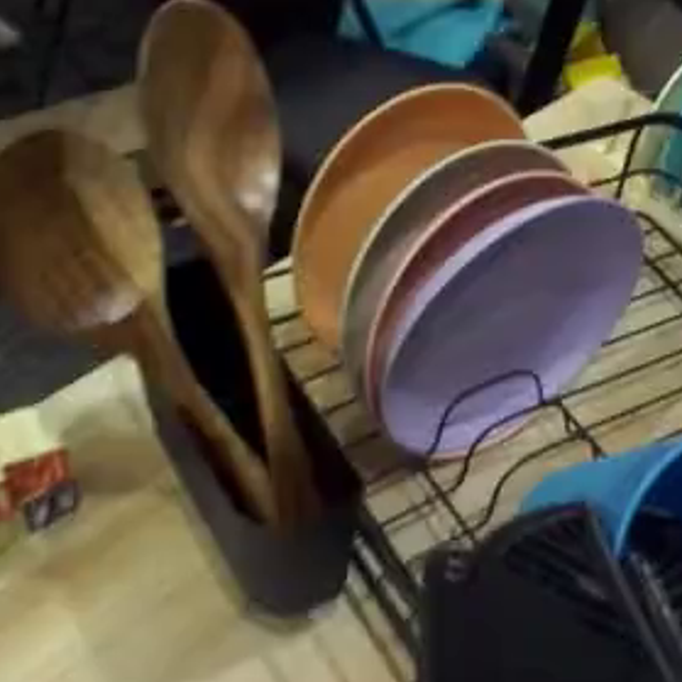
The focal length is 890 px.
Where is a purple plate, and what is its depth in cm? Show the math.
Location: (512, 311)
Edges: (387, 434), (626, 210)
Apparent span = √((626 - 387)² + (434 - 210)²) = 328 px
Real span ≈ 17.3 cm
Depth = focal length · real span / apparent span = 890 · 17.3 / 328 = 46.9 cm
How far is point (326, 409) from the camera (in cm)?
55.0
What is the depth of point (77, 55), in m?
2.266
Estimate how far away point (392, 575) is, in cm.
48.3
